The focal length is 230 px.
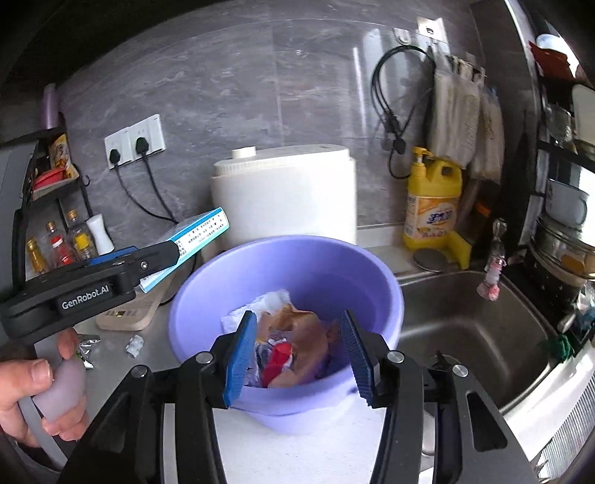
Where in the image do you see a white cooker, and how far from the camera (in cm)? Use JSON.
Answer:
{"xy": [286, 194], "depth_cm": 25.4}

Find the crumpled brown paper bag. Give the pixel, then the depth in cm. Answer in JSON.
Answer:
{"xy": [305, 331], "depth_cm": 23.5}

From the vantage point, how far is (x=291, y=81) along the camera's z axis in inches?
14.38

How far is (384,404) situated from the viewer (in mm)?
62

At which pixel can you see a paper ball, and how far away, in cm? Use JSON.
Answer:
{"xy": [134, 344], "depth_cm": 30.3}

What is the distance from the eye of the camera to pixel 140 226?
1.605 ft

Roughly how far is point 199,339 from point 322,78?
494 millimetres

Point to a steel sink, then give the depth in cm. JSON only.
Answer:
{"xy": [465, 324], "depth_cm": 45.3}

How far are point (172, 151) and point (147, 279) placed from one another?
1.357 ft

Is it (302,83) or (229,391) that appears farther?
(302,83)

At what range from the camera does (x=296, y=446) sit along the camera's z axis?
19.2 centimetres

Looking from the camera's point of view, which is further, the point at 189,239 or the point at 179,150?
the point at 179,150

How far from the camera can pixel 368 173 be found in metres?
0.476

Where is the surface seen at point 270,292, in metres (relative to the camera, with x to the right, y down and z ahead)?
(-0.034, 0.047, 0.288)

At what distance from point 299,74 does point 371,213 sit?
360 millimetres

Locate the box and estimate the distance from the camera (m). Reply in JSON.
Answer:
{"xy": [203, 233], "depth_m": 0.173}

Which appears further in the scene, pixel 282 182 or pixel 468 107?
pixel 468 107

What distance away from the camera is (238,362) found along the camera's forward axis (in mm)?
79

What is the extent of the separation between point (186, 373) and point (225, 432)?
235 mm

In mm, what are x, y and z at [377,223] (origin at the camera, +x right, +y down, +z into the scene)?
(197, -78, 539)

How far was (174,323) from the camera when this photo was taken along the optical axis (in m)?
0.157

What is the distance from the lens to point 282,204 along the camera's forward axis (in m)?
0.259

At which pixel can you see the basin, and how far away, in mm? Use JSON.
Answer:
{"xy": [208, 298], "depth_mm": 221}
